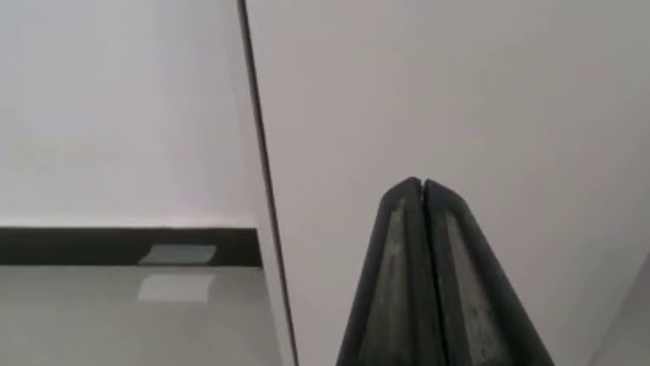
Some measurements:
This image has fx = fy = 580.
Prompt: distance the spot at pixel (84, 175) and the dark baseboard at (22, 244)
Measure in inches. Roughly is fine.
Response: 4 inches

Prompt: Distance between the spot at pixel (167, 248) and the spot at pixel (544, 214) please
Measure in inches. Roughly is fine.
Response: 15 inches

Prompt: Straight-line distance, the spot at pixel (239, 11) to the spot at pixel (645, 223) (inches)? Roughly is fine.
Response: 9 inches

Prompt: How much larger is the depth of the spot at pixel (167, 248) than that of the spot at pixel (298, 144) (inches)? Roughly is fine.
Response: 12 inches

Prompt: Tell me the depth offset from the spot at pixel (544, 214) to the spot at pixel (84, 175). Measure in inches. Roughly is fine.
Response: 9 inches

Prompt: Camera distance of the dark baseboard at (22, 244) (inches)? Roughly is fine.
Response: 22 inches

